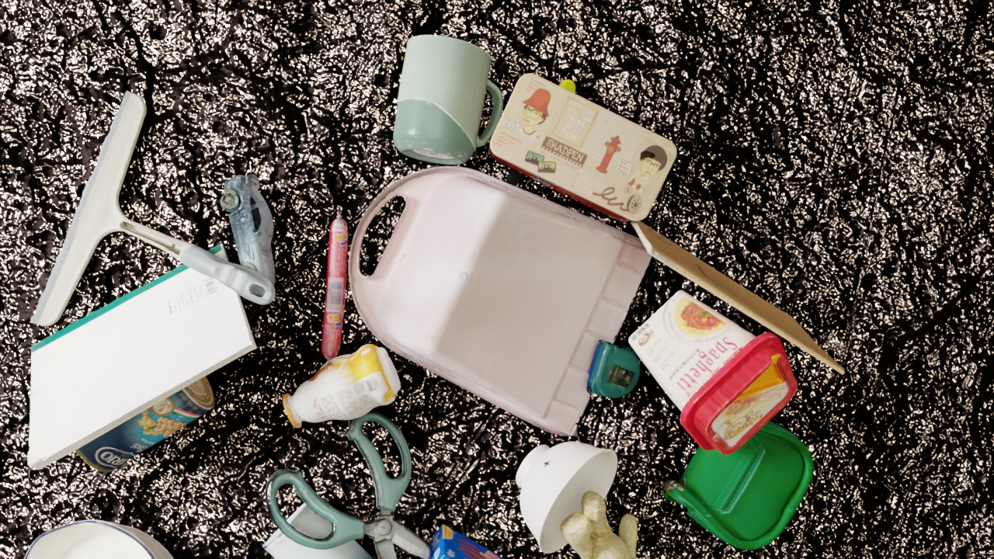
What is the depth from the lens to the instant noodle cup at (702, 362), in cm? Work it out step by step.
Opposite edges: (660, 307), (767, 421)
Actual size parallel to the image plane: about 15.2 cm
Size in pixels = sqrt((767 - 660)^2 + (421 - 307)^2) = 156 px
Focal length: about 710 px
Distance = focal length * actual size / size in pixels = 710 * 15.2 / 156 = 69.2 cm
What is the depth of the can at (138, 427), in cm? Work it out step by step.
Opposite edges: (85, 463), (212, 388)
Actual size parallel to the image plane: about 13.8 cm
Size in pixels = sqrt((212 - 85)^2 + (463 - 388)^2) = 147 px
Distance = focal length * actual size / size in pixels = 710 * 13.8 / 147 = 66.7 cm
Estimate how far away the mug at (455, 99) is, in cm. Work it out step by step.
Opposite edges: (446, 36), (446, 165)
Actual size parallel to the image plane: about 12.7 cm
Size in pixels = 165 - 36 = 129 px
Distance = focal length * actual size / size in pixels = 710 * 12.7 / 129 = 69.9 cm
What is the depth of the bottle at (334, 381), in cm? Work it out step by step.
Opposite edges: (285, 413), (393, 364)
Actual size parallel to the image plane: about 11.6 cm
Size in pixels = sqrt((393 - 285)^2 + (413 - 364)^2) = 119 px
Distance = focal length * actual size / size in pixels = 710 * 11.6 / 119 = 69.2 cm
